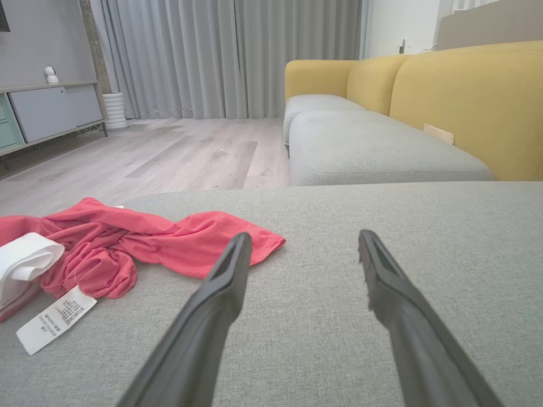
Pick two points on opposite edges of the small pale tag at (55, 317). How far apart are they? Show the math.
True span: about 2.5 cm
Endpoints: (47, 307), (65, 330)
Apparent span = sqrt((65 - 47)^2 + (330 - 307)^2) = 29 px
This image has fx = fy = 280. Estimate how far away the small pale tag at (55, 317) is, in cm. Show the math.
Distance = focal length * true span / apparent span = 280 * 2.5 / 29 = 24.1 cm
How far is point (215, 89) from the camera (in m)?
3.579
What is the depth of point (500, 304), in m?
0.257
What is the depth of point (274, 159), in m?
1.999
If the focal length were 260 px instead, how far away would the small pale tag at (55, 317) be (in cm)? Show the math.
Distance = focal length * true span / apparent span = 260 * 2.5 / 29 = 22.4 cm
